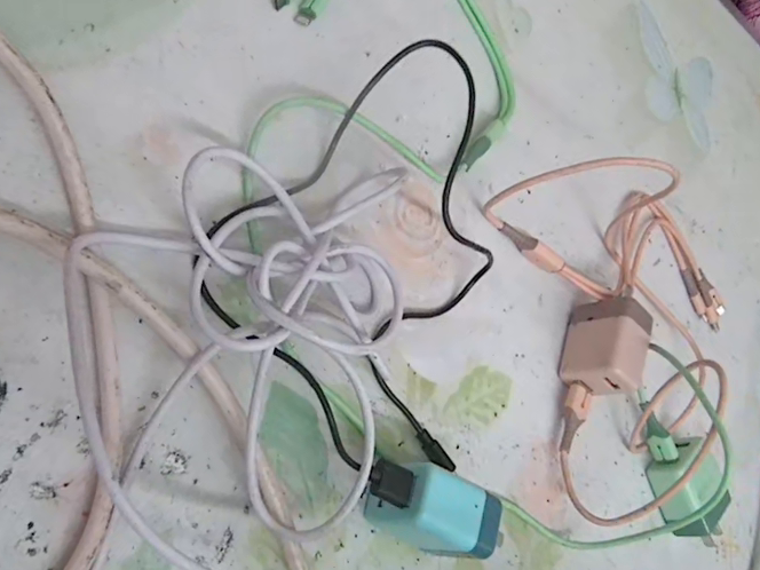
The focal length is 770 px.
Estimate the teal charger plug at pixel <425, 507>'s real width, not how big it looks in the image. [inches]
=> Roughly 1.3in.
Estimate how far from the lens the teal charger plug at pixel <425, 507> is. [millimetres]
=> Roughly 313mm.
